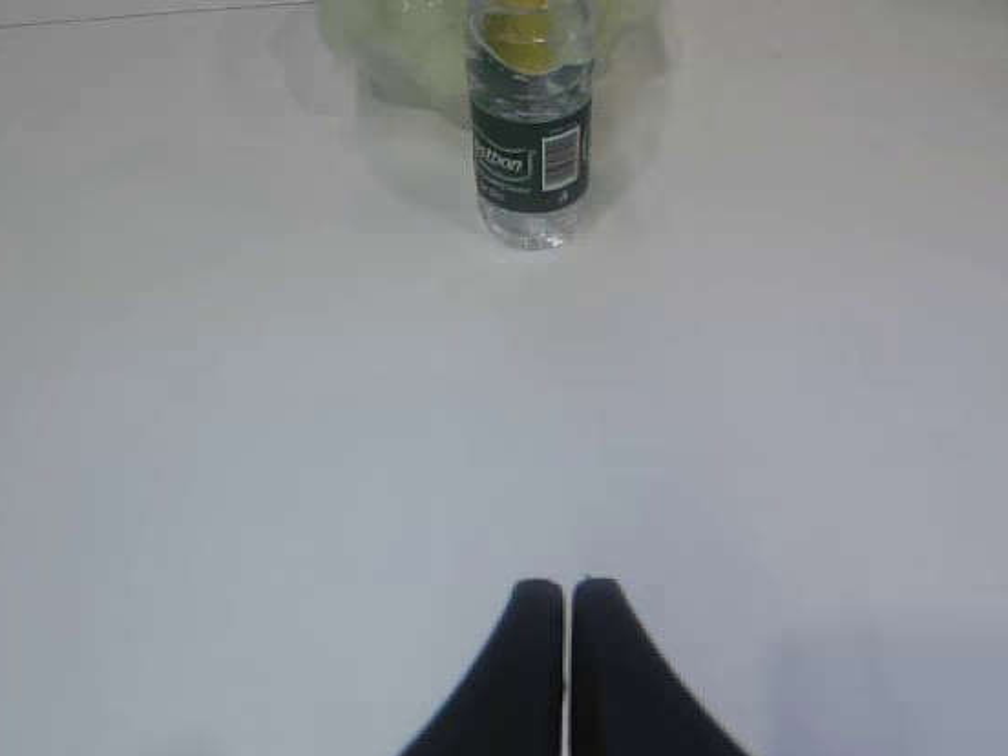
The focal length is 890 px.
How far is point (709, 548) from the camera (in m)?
0.372
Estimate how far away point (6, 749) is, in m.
0.324
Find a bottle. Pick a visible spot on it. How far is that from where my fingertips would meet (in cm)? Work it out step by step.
Where the fingertips would meet: at (566, 645), depth ≈ 12.0 cm
Bottle: at (530, 46), depth ≈ 38.2 cm
Forward = object depth - fingertip depth = 38.2 - 12.0 = 26.2 cm
Right of the fingertips ≈ -1.0 cm
Down from the fingertips ≈ -18.5 cm
Straight-line distance = √(forward² + right² + down²) = √(26.2² + (-1.0)² + (-18.5)²) = 32.1 cm
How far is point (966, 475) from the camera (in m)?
0.395
